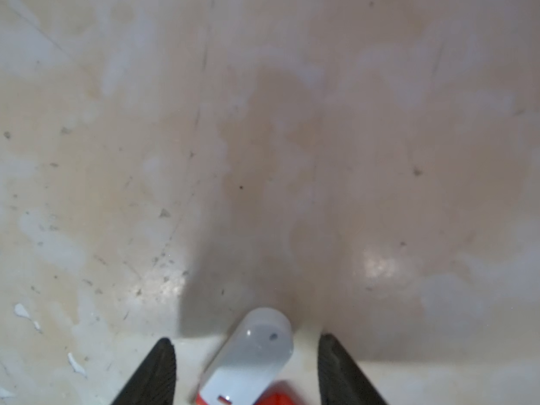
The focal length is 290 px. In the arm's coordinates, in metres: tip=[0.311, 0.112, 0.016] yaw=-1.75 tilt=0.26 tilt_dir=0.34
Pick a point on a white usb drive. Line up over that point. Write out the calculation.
White usb drive: at (255, 365)
Going straight down, the gripper lands at: (249, 343)
Error right in the image ≈ 0.002 m
Error up in the image ≈ -0.008 m
Image right, in the arm's axes = (cos(yaw), sin(yaw)) = (cos(-1.75), sin(-1.75)) = (-0.178, -0.984)
Image up, in the arm's axes = (-sin(yaw), cos(yaw)) = (0.984, -0.178)
Move = error right × image right + error up × image up = 0.002 × (-0.178, -0.984) + (-0.008) × (0.984, -0.178) = (-0.008, -0.001) m
Goal = tip + move = (0.311, 0.112) + (-0.008, -0.001) = (0.303, 0.111) m
Distance to move = √((-0.008)² + (-0.001)²) = 0.008 m
Lined up to begin with (within 0.02 m)? 0.008 < 0.02, so yes
